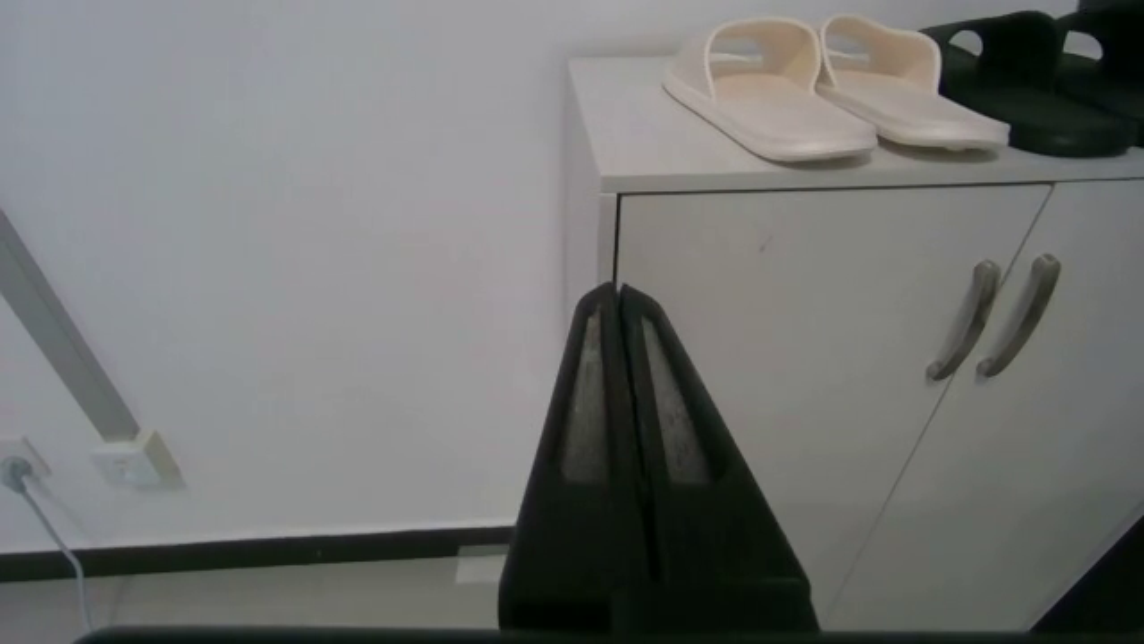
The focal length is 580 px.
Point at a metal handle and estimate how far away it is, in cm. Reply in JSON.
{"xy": [1046, 267], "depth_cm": 38.1}
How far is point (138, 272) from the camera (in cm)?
66.3
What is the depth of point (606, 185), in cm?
31.7
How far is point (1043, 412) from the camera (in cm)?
48.4
